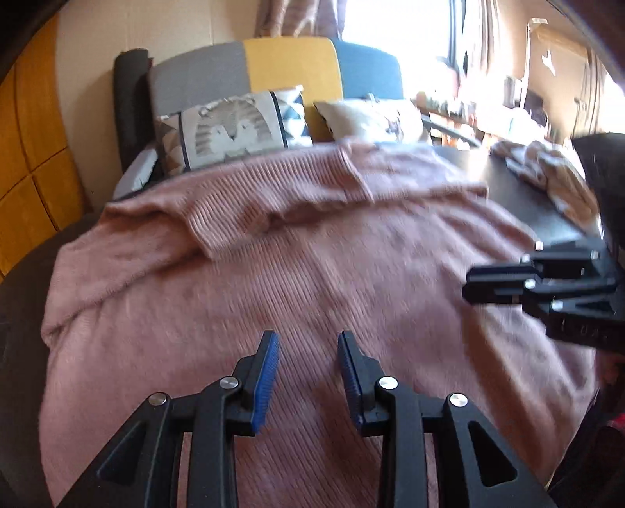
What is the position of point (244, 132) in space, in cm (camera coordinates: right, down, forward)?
(-19.2, -45.4, 65.9)

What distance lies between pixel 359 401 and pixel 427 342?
0.080m

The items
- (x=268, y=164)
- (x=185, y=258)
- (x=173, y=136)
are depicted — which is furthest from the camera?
(x=173, y=136)

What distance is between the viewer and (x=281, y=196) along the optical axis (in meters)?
0.208

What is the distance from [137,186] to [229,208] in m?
0.423

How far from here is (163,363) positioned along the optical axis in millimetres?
127

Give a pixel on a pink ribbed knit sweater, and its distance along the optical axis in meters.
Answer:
[312, 254], 0.179 meters

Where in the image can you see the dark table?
[519,188]

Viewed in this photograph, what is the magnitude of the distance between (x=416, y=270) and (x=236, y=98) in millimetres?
814

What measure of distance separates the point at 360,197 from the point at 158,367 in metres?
0.211

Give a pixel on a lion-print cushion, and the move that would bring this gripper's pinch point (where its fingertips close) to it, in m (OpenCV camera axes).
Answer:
(230, 124), offset (-0.237, -0.513, 0.509)

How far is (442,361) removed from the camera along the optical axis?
11.9cm

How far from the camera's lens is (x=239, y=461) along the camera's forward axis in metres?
0.093

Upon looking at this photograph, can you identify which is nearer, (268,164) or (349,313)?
(349,313)

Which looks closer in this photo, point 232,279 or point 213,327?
point 213,327

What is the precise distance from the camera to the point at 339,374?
0.402 ft

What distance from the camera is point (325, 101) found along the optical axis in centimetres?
74.2

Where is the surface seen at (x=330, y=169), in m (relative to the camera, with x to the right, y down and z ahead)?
(0.026, -0.107, 0.229)

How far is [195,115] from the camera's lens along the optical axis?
0.600 meters

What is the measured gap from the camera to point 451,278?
156 mm
